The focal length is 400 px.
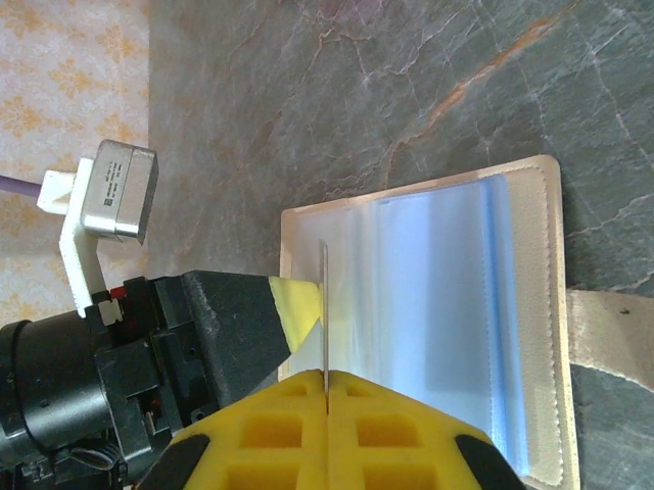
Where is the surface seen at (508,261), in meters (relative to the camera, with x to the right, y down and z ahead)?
(0.060, 0.007, 0.136)

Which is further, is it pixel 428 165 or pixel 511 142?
pixel 428 165

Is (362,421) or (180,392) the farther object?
(180,392)

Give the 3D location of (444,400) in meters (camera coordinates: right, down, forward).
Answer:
(0.043, 0.060, 0.150)

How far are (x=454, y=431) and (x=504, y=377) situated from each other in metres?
0.081

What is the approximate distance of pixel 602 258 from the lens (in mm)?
113

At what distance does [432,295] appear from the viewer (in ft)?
0.510

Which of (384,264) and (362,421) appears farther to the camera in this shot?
(384,264)

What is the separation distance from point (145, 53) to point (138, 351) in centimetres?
65.5

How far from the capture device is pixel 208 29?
38.0 cm

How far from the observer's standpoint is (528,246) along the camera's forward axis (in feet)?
0.427

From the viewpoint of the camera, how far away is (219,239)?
352 millimetres

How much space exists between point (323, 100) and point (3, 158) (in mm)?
568

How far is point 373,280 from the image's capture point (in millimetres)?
182

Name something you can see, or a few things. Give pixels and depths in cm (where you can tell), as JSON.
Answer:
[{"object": "thin dark credit card", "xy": [325, 306]}, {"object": "opened beige leather-like card holder", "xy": [439, 306], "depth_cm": 15.3}]

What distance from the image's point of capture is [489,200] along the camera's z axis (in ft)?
0.457

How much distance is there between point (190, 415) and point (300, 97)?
0.184 meters

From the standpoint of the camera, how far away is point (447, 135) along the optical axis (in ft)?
0.515
